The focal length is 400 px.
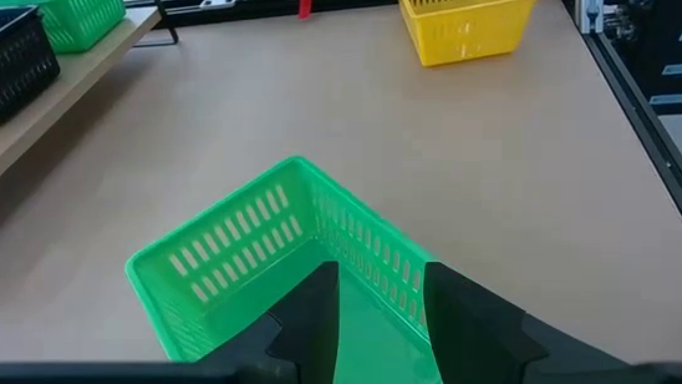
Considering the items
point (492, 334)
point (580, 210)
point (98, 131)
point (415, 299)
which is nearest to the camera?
point (492, 334)

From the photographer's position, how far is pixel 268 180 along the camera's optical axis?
23.0cm

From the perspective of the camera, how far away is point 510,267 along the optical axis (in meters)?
0.256

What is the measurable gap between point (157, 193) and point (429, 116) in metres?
0.248

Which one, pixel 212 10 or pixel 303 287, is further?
pixel 212 10

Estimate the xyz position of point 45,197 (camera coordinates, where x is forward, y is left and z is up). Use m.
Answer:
(0.351, 0.258, -0.005)

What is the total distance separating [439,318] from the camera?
0.088 meters

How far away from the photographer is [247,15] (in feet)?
1.865

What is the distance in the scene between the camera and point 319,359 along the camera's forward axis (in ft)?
0.235

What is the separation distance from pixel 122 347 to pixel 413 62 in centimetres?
37.1

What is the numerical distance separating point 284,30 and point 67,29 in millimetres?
241

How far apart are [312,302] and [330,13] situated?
0.546m

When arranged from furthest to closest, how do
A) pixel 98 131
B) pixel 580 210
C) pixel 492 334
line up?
pixel 98 131 → pixel 580 210 → pixel 492 334

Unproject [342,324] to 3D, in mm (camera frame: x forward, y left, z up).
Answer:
(232, -1, -77)

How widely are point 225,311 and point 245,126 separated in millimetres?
201

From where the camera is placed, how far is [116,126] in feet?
1.366

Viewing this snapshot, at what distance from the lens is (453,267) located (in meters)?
0.260

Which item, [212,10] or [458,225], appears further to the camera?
[212,10]

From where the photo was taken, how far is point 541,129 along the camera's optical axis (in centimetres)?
34.1

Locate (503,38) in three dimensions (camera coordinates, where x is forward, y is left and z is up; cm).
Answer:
(40.2, -16.1, 15.2)

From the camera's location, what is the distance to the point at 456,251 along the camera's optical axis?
0.880 feet

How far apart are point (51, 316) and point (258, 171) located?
0.582 ft

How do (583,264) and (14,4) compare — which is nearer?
(583,264)
